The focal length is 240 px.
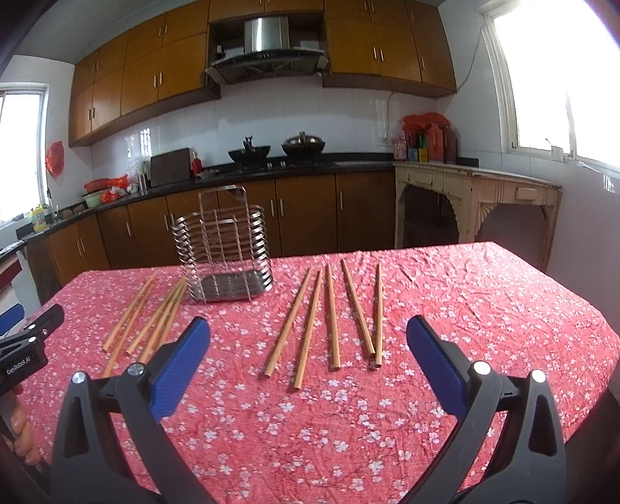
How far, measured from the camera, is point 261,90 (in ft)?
5.449

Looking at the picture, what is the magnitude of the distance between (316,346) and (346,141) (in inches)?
77.17

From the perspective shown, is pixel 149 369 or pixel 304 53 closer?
pixel 149 369

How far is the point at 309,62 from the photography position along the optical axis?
134.9 cm

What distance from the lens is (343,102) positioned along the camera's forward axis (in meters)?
1.747

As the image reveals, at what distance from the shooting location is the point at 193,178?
5.569 feet

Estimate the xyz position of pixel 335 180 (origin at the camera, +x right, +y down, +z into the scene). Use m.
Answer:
(0.169, -0.453, 1.447)

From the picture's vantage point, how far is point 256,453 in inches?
5.51

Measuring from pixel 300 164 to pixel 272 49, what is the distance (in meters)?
0.888

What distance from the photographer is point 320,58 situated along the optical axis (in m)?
1.282

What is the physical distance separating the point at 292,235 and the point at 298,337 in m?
1.299

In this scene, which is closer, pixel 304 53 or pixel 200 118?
pixel 304 53

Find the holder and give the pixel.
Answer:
(224, 252)

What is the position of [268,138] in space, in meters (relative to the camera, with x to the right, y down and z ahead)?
(-0.337, -0.960, 1.822)

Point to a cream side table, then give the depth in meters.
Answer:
(476,202), 0.719 meters

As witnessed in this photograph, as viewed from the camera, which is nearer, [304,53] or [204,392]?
[204,392]

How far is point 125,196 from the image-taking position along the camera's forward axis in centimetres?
162.3

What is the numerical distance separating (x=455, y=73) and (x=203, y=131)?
7.489 ft

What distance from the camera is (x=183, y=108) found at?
1634 mm
